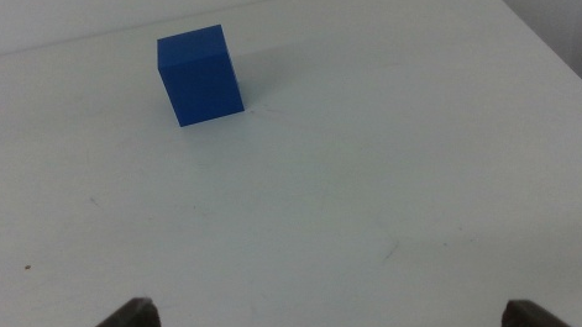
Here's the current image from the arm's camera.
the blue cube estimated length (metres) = 0.072
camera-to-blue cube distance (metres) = 0.410
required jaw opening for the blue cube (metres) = 0.051
